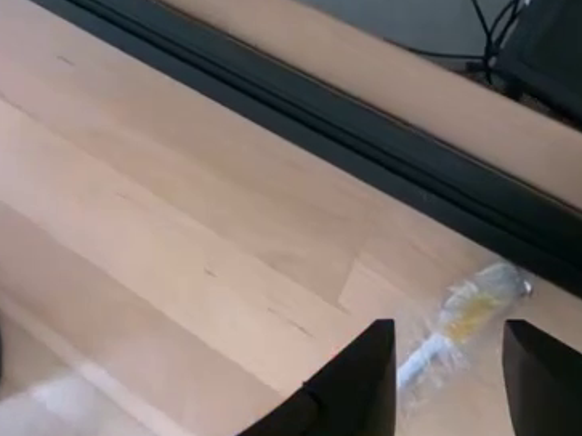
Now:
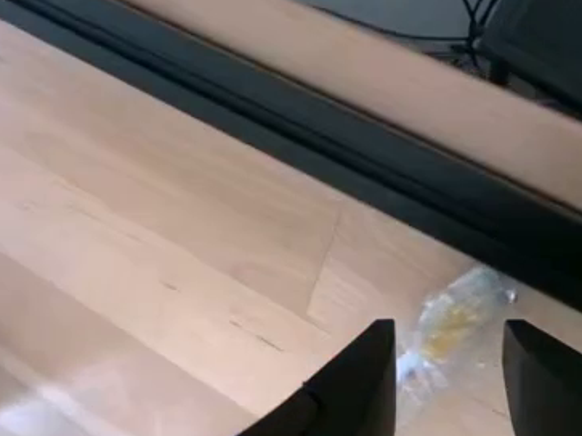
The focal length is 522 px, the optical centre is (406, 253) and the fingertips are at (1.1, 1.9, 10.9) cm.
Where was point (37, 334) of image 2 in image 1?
[81, 314]
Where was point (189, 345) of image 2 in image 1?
[225, 328]
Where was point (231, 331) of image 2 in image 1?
[266, 316]
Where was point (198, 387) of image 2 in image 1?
[230, 368]
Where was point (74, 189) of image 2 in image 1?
[127, 182]
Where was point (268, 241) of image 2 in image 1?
[306, 234]
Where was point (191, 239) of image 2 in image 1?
[234, 230]
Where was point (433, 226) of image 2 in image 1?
[459, 223]
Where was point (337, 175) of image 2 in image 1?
[375, 175]
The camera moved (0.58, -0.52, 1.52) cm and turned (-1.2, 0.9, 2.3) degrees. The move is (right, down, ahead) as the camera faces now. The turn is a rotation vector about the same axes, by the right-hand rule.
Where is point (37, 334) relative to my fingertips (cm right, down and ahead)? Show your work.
In image 1: (81, 314)
Lens distortion: small
Without the rotation = (81, 314) rotated by (1.2, -0.9, -2.3) degrees = (73, 317)
Disparity in x = 73 - 37 = 36 px
Pixels from centre = 73 - 406 = -333 px
Depth = (focal length * move right - pixels from centre * move ahead) / disparity = (522 * 0.58 - (-333) * 1.52) / 36 = (302.76 - (-506.16)) / 36 = 808.92 / 36 = 22.5 cm
Right of the camera ~ -16.1 cm
Down from the camera ~ 3.5 cm
From the fingertips = (right, down, depth) - fingertips = (-16.1, 3.5, 22.5) - (1.1, 1.9, 10.9) = (-17.2, 1.6, 11.6) cm
If I closed now, would that point be between the fingertips? no
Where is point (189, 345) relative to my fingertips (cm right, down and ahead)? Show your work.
In image 1: (225, 328)
Lens distortion: small
Without the rotation = (225, 328) rotated by (1.2, -0.9, -2.3) degrees = (219, 325)
Disparity in x = 219 - 189 = 30 px
Pixels from centre = 219 - 406 = -187 px
Depth = (focal length * move right - pixels from centre * move ahead) / disparity = (522 * 0.58 - (-187) * 1.52) / 30 = (302.76 - (-284.24)) / 30 = 587 / 30 = 19.6 cm
Right of the camera = (x - centre x) * depth / focal length = (189 - 406) * 19.6 / 522 = -8.1 cm
Down from the camera = (y - centre y) * depth / focal length = (345 - 253) * 19.6 / 522 = 3.5 cm
From the fingertips = (right, down, depth) - fingertips = (-8.1, 3.5, 19.6) - (1.1, 1.9, 10.9) = (-9.2, 1.6, 8.7) cm
If I closed now, would that point be between the fingertips? no
